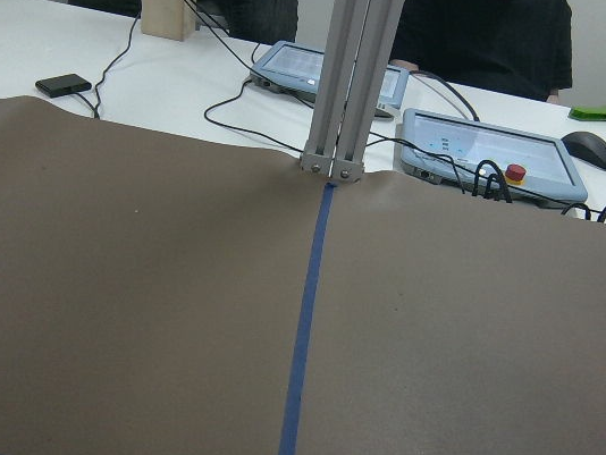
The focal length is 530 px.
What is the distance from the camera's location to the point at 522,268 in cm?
51.1

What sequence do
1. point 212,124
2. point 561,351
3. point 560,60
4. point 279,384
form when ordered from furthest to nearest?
point 560,60 → point 212,124 → point 561,351 → point 279,384

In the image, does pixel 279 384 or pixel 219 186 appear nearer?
pixel 279 384

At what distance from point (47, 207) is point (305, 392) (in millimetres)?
289

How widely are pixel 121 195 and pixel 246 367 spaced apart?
9.07 inches

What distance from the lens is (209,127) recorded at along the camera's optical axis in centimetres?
87.3

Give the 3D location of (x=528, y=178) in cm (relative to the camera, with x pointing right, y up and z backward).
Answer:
(35.4, 7.7, -82.2)

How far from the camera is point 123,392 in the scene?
33.9 centimetres

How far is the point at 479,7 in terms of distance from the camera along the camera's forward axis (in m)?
1.383

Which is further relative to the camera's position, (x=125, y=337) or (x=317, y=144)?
(x=317, y=144)

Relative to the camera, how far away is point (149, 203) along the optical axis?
0.503 meters

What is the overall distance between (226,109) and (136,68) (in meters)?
0.214

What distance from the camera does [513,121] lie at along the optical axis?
109.8 centimetres

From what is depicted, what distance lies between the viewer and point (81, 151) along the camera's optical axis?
557mm

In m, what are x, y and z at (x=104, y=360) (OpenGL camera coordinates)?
(-0.134, -0.090, -0.356)

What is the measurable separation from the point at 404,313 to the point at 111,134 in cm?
38.0

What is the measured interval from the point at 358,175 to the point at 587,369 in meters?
0.291

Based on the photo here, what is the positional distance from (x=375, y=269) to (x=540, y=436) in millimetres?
187

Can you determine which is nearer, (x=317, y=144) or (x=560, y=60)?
(x=317, y=144)

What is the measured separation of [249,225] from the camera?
1.637 feet

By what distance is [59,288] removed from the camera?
40.1 centimetres

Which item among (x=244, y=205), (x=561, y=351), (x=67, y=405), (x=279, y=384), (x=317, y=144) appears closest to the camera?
(x=67, y=405)

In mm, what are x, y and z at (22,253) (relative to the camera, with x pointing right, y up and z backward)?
(-224, -21, -425)
